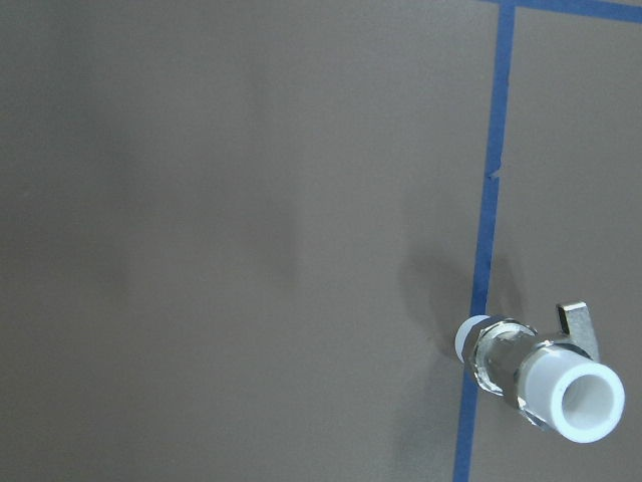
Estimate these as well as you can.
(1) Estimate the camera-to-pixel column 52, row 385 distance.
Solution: 26.0 cm
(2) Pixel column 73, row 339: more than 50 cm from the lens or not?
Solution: nope
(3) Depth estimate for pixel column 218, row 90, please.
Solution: 25.9 cm
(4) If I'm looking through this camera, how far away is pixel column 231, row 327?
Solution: 26.8 cm
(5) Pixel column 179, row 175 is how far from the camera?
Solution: 26.0 cm
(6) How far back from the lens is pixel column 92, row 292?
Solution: 25.9 cm
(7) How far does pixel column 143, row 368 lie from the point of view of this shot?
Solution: 26.4 cm
